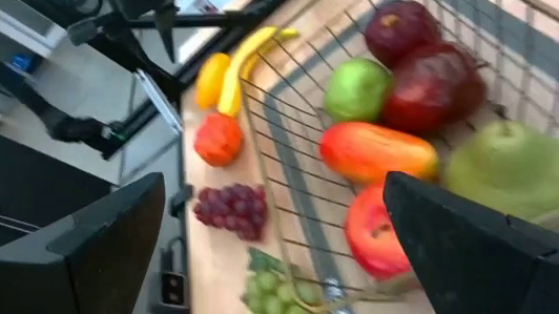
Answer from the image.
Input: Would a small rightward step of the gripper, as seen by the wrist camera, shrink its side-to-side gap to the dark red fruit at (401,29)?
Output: Yes.
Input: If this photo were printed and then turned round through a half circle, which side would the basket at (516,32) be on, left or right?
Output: Left.
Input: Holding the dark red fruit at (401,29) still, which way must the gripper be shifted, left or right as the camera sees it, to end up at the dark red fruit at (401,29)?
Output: Right.
